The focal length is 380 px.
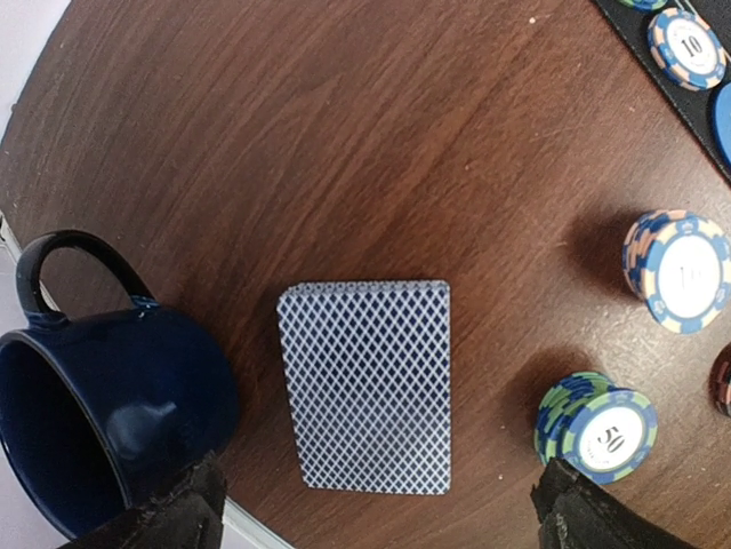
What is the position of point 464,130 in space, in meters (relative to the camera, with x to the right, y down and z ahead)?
(0.035, -0.061, 0.140)

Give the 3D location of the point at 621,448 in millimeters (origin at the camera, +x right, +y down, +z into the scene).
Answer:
(92, 61, 115)

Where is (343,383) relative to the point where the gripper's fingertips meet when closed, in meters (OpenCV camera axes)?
(-0.013, -0.016, 0.048)

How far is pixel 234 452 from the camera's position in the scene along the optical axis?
0.574ft

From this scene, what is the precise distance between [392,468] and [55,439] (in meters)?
0.14

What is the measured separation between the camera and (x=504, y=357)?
147 mm

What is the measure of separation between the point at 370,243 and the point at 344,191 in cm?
2.3

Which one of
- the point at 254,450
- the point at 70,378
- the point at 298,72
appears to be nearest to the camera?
the point at 70,378

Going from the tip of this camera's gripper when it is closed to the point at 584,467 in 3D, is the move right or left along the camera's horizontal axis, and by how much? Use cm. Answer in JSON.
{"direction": "right", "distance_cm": 7.6}

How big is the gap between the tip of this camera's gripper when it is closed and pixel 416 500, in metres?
0.09

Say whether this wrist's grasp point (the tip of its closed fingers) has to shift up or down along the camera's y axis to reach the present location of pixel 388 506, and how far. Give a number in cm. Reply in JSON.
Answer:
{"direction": "down", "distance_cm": 5.2}

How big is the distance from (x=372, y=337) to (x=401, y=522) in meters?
0.10

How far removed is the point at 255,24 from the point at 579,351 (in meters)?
0.21

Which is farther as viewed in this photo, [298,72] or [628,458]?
[298,72]

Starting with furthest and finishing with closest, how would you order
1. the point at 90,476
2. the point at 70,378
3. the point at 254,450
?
the point at 254,450, the point at 90,476, the point at 70,378

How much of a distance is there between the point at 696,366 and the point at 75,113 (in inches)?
14.46

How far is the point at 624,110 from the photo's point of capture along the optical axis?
126mm

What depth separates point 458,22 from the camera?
134 millimetres

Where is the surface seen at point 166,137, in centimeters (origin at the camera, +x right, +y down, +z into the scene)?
(-10.5, -7.4, 16.3)

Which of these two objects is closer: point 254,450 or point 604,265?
point 604,265

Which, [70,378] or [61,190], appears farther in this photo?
[61,190]

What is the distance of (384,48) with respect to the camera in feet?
0.46

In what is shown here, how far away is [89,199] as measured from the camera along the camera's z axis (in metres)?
0.18

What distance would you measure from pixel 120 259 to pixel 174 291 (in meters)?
0.04

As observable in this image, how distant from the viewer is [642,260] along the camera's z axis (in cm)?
11.2

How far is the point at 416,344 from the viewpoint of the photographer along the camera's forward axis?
13.5cm

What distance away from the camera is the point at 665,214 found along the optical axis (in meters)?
0.11
